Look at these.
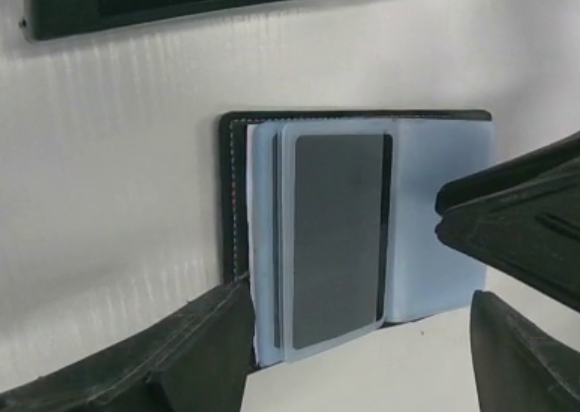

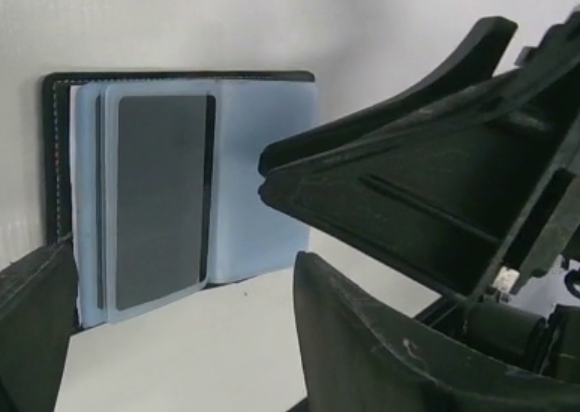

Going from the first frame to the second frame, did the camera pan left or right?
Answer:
right
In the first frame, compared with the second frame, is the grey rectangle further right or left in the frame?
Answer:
right
